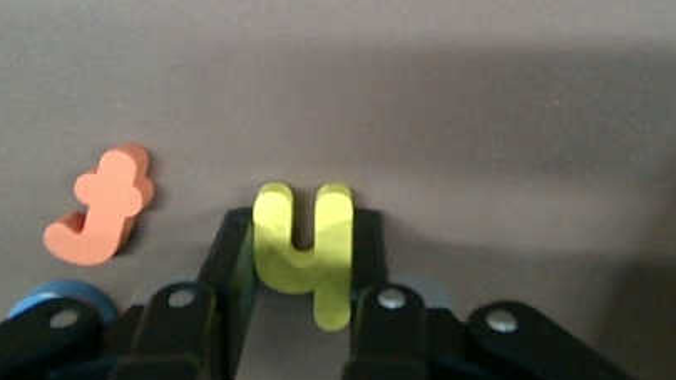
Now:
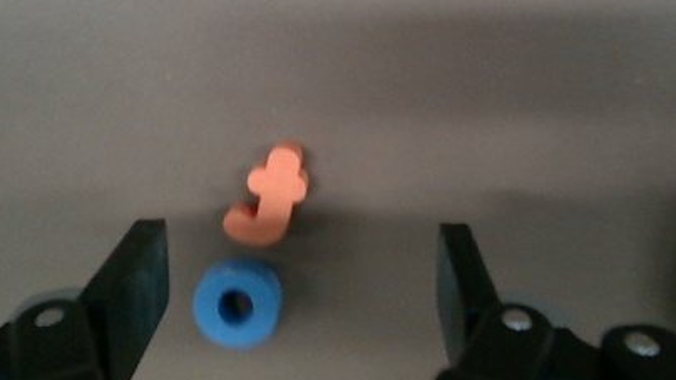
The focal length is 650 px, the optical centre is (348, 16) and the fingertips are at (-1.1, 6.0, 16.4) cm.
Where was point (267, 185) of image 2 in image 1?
[96, 193]
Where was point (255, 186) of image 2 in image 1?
[82, 193]
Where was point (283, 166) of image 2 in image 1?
[118, 172]
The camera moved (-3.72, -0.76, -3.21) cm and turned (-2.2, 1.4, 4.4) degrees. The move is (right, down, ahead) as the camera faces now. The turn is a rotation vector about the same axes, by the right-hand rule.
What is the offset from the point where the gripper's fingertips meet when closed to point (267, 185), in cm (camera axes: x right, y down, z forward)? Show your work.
In image 1: (96, 193)
Lens distortion: small
Without the rotation = (96, 193) rotated by (2.2, -1.4, -4.4) degrees = (94, 187)
Parallax in x = 94 - 267 = -173 px
Pixels from centre = 94 - 348 = -254 px
Depth = (focal length * move right - pixels from centre * move ahead) / parallax = (650 * (-3.72) - (-254) * (-3.21)) / (-173) = (-2418 - 815.34) / (-173) = -3233.34 / (-173) = 18.7 cm
Right of the camera = (x - centre x) * depth / focal length = (267 - 348) * 18.7 / 650 = -2.3 cm
Down from the camera = (y - centre y) * depth / focal length = (185 - 16) * 18.7 / 650 = 4.9 cm
From the fingertips = (right, down, depth) - fingertips = (-2.3, 4.9, 18.7) - (-1.1, 6.0, 16.4) = (-1.2, -1.1, 2.3) cm
Between the fingers? no
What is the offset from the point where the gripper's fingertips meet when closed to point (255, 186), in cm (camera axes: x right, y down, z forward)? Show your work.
In image 1: (82, 193)
Lens distortion: small
Without the rotation = (82, 193) rotated by (2.2, -1.4, -4.4) degrees = (80, 189)
Parallax in x = 80 - 255 = -175 px
Pixels from centre = 80 - 348 = -268 px
Depth = (focal length * move right - pixels from centre * move ahead) / parallax = (650 * (-3.72) - (-268) * (-3.21)) / (-175) = (-2418 - 860.28) / (-175) = -3278.28 / (-175) = 18.7 cm
Right of the camera = (x - centre x) * depth / focal length = (255 - 348) * 18.7 / 650 = -2.7 cm
Down from the camera = (y - centre y) * depth / focal length = (186 - 16) * 18.7 / 650 = 4.9 cm
From the fingertips = (right, down, depth) - fingertips = (-2.7, 4.9, 18.7) - (-1.1, 6.0, 16.4) = (-1.6, -1.1, 2.3) cm
Between the fingers? no
